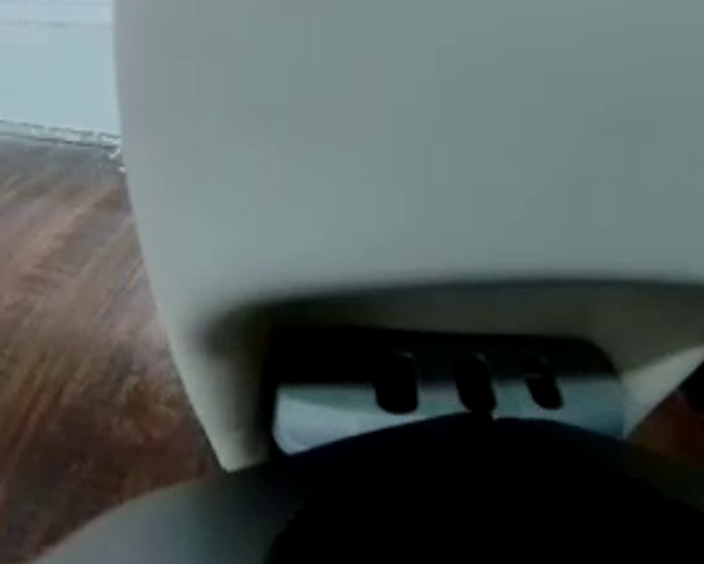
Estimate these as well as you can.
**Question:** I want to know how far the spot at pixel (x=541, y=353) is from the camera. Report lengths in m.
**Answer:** In camera coordinates, the spot at pixel (x=541, y=353) has a depth of 0.102 m.

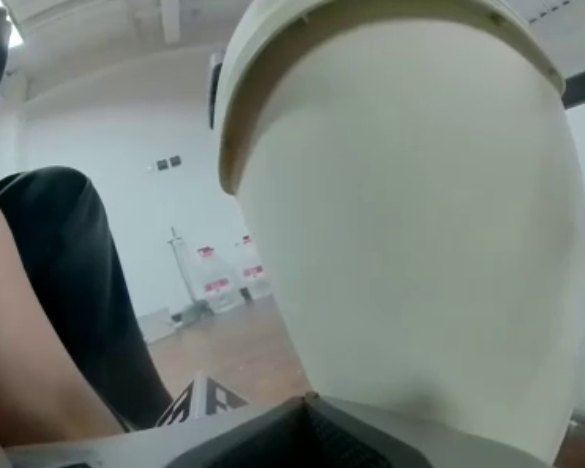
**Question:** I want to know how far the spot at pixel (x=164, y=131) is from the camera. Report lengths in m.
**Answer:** In camera coordinates, the spot at pixel (x=164, y=131) has a depth of 2.370 m.

